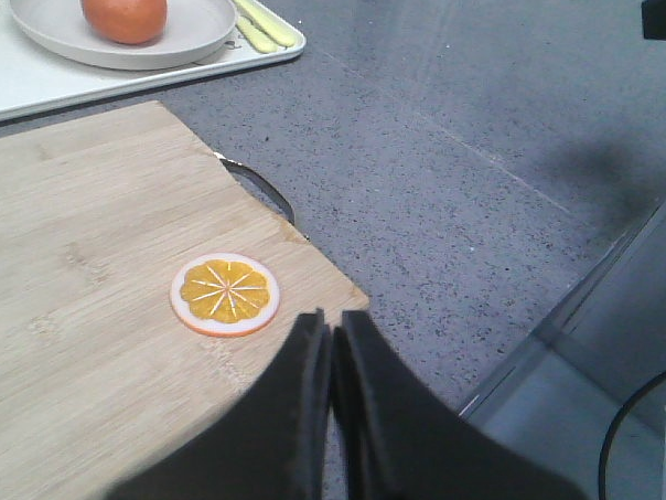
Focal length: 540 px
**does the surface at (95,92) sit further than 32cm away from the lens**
yes

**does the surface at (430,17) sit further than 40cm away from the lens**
yes

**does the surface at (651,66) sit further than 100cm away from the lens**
no

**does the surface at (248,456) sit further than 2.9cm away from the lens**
yes

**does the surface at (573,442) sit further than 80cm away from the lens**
yes

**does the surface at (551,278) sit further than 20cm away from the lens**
yes

